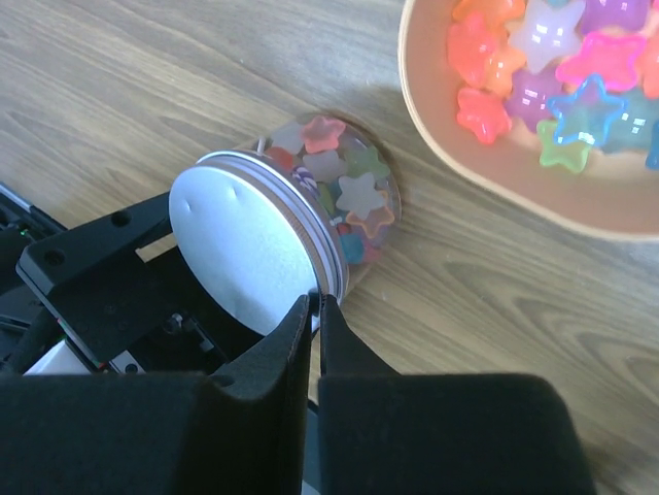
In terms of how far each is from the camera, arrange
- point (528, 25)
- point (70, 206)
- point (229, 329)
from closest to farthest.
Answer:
point (528, 25)
point (229, 329)
point (70, 206)

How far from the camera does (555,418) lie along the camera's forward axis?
3.3 centimetres

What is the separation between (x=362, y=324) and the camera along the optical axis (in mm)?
248

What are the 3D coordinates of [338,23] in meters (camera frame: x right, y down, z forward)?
(0.002, -0.092, 0.163)

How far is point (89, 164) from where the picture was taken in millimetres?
317

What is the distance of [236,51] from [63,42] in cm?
14.6

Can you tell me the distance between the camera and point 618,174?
13.2cm

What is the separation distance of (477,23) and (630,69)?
0.047m

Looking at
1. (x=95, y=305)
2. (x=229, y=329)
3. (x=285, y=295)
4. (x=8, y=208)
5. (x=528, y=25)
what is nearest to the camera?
(x=528, y=25)

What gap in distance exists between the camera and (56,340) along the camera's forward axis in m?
0.270

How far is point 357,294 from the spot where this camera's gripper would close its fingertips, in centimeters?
9.1

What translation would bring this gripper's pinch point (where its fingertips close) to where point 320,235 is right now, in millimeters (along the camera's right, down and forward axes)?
(2, -25, -6)

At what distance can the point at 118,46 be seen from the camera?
233 millimetres

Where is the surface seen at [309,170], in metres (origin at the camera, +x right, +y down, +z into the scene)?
(-0.009, -0.030, 0.154)

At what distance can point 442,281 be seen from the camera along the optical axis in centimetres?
20.2

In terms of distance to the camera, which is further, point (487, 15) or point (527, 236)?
point (527, 236)

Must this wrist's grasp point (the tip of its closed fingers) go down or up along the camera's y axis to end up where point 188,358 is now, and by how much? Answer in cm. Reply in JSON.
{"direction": "down", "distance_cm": 3.9}

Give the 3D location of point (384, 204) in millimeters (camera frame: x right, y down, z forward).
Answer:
(23, -19, 175)

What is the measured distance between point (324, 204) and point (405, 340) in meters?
0.120

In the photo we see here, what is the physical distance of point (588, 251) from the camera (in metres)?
0.159

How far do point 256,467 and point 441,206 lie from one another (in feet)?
0.484

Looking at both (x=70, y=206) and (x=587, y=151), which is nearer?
(x=587, y=151)

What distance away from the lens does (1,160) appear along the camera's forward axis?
0.399 meters

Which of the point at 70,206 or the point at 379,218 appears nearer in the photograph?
the point at 379,218

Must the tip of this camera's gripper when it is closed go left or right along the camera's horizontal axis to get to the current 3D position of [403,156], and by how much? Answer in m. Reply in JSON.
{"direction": "right", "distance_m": 0.037}

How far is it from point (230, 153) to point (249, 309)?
0.069 meters

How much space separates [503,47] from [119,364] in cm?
20.9
